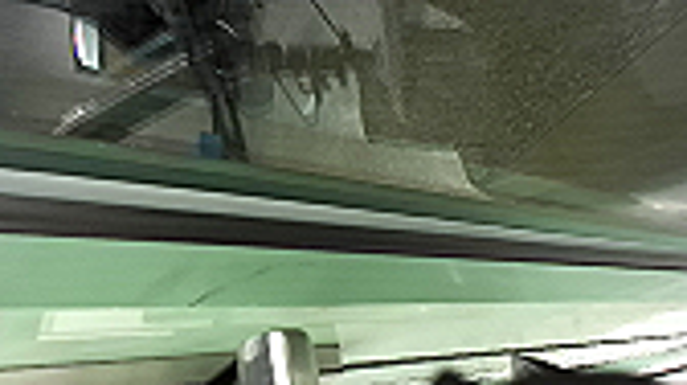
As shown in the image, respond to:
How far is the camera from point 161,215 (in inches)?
6.35

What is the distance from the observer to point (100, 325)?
153 mm

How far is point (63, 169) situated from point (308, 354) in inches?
4.73

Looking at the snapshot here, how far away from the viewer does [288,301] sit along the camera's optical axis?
174 millimetres

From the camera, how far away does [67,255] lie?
0.451 ft

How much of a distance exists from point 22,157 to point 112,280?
5.8 centimetres

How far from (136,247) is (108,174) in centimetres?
3.5

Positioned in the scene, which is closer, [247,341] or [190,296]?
[247,341]

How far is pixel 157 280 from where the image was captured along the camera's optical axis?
0.495 feet

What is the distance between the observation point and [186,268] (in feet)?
0.515

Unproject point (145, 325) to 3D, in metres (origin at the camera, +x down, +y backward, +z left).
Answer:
(0.059, -0.163, 0.087)

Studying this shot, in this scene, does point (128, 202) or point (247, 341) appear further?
point (128, 202)

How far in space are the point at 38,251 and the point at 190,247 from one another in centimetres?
5.1

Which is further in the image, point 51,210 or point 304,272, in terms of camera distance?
point 304,272

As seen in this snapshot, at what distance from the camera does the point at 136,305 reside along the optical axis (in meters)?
0.148

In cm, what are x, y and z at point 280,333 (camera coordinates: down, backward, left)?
(4.3, -11.3, 1.9)

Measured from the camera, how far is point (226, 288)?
0.531ft

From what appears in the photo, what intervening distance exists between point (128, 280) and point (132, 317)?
20 mm

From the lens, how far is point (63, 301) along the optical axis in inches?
5.25

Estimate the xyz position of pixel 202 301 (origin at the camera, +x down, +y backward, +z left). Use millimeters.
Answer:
(47, -159, 60)

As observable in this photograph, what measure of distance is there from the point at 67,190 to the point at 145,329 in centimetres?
7.0
